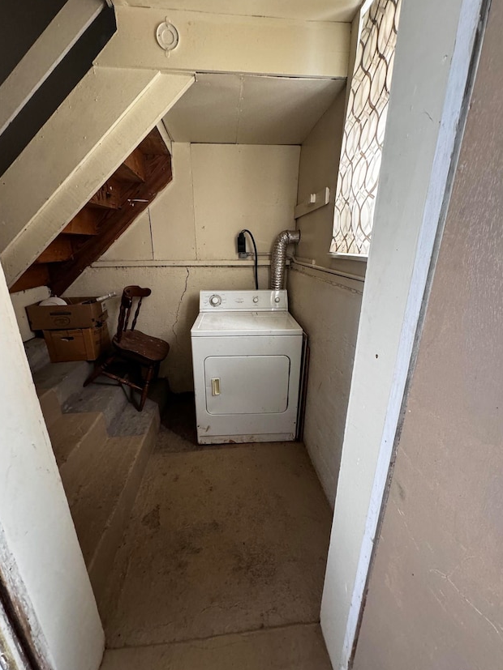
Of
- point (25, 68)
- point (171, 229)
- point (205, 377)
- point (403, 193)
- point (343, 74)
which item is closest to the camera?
point (403, 193)

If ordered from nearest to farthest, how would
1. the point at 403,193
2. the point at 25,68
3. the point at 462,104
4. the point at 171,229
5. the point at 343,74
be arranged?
the point at 462,104, the point at 403,193, the point at 25,68, the point at 343,74, the point at 171,229

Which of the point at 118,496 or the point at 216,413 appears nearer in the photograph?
the point at 118,496

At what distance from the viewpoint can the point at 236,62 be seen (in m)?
1.21

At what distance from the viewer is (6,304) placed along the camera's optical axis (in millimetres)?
546

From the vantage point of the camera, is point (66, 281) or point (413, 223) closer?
point (413, 223)

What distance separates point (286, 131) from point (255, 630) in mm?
2673

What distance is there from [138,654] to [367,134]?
2116mm

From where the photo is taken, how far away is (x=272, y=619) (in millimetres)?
1042

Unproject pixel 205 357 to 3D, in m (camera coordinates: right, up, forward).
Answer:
(-0.30, -0.15, 1.77)

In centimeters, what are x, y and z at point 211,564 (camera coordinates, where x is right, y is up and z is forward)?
(-18, -104, 123)

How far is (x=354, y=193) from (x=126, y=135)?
3.63 feet

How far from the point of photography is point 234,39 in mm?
1191

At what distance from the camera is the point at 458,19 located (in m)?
0.38

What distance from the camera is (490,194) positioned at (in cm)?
37

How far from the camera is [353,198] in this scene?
127 centimetres

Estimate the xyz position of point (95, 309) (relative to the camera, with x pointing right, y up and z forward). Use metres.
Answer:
(-1.17, 0.19, 2.07)

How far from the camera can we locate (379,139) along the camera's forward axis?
104 centimetres

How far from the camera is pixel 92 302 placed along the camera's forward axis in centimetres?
207

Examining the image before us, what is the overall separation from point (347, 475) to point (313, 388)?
102cm

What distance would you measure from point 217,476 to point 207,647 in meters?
0.79

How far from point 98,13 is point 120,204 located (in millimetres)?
1227
